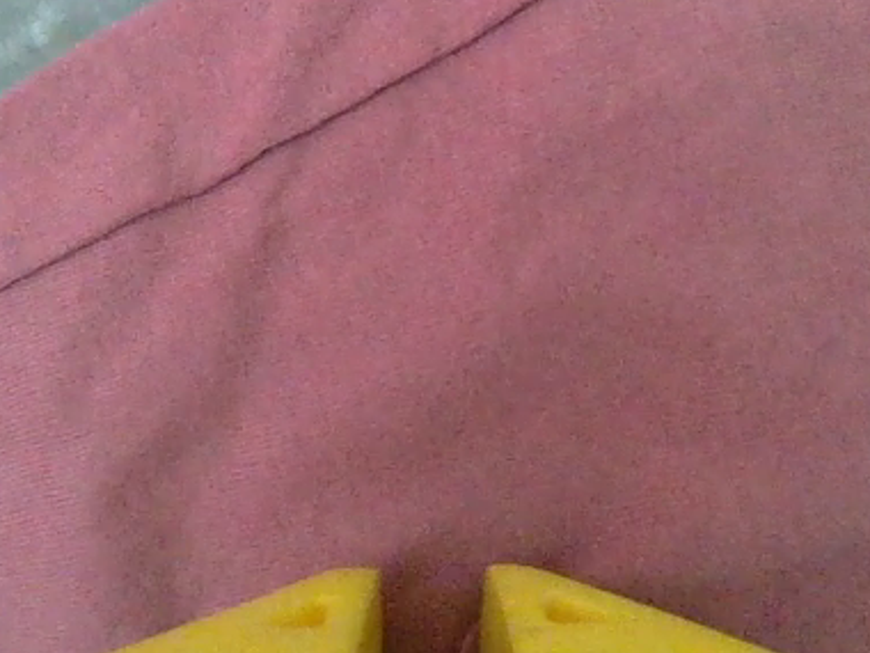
Centering the claw on the maroon cloth located at <635, 202> means moving it 21 mm right and 38 mm up.
In the pointing direction, the distance still to close between the jaws and the maroon cloth located at <635, 202> is 18 mm.
